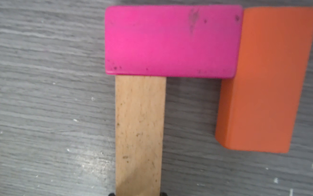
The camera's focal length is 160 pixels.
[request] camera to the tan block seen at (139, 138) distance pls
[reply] It's 7.6 cm away.
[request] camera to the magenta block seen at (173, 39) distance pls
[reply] It's 7.3 cm away.
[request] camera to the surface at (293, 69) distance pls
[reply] It's 7.5 cm away.
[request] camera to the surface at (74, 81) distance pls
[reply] It's 8.9 cm away.
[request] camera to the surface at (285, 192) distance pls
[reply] It's 10.0 cm away.
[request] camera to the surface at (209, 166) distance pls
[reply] It's 9.7 cm away.
